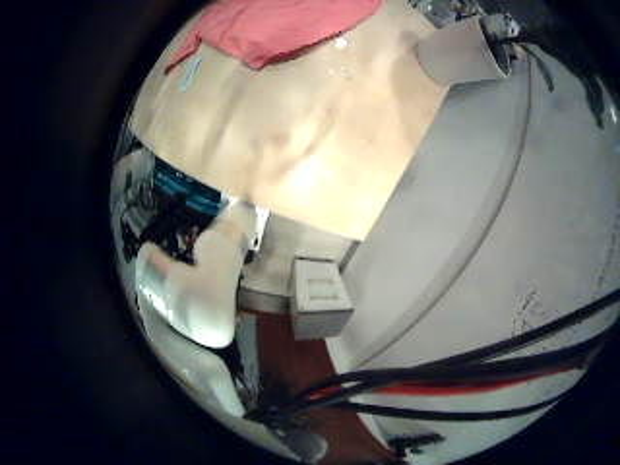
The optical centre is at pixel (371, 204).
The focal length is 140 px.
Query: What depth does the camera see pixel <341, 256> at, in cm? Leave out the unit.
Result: 138.7
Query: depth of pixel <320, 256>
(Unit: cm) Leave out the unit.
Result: 128.8
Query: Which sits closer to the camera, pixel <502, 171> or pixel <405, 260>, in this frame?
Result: pixel <502, 171>
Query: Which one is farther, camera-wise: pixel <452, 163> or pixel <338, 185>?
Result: pixel <452, 163>
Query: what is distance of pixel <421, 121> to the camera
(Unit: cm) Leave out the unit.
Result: 37.4
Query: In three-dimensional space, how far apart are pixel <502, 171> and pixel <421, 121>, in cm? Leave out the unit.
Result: 52.6
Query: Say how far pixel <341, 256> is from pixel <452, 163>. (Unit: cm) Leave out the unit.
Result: 124.7
